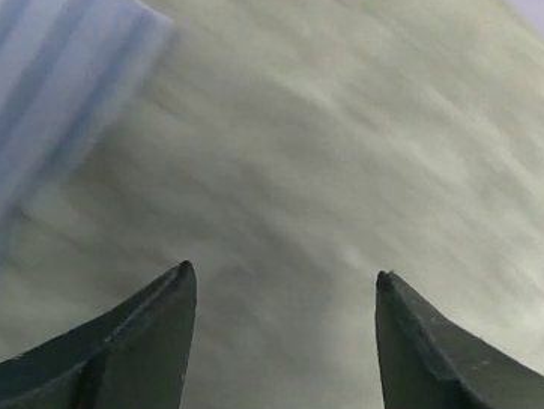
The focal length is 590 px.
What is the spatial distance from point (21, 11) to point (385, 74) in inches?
3.97

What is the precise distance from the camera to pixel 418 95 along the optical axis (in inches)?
7.26

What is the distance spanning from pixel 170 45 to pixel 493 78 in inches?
4.26

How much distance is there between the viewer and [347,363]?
0.190 metres

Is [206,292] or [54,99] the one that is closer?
[54,99]

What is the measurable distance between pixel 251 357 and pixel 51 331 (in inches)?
2.25

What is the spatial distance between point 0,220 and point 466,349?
0.372 feet

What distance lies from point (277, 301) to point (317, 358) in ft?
0.082

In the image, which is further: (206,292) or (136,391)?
(206,292)

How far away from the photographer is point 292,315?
0.591ft

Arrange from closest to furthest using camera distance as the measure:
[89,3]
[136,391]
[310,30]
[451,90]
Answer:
1. [136,391]
2. [89,3]
3. [310,30]
4. [451,90]

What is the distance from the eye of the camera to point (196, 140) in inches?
6.36

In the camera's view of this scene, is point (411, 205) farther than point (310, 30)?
Yes

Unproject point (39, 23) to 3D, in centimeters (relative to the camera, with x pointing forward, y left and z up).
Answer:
(14.4, 5.5, 4.3)

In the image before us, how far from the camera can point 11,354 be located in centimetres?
15.2

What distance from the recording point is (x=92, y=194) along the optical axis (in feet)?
0.505

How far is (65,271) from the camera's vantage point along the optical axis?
0.154m

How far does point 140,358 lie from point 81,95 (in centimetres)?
7.4

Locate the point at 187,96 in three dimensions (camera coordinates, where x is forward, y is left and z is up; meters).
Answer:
(0.159, 0.022, 0.029)

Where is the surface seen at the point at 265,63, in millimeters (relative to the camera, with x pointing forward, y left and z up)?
(165, 2, 39)

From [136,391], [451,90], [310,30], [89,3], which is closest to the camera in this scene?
[136,391]

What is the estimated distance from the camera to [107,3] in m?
0.148

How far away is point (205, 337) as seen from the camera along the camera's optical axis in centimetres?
17.1
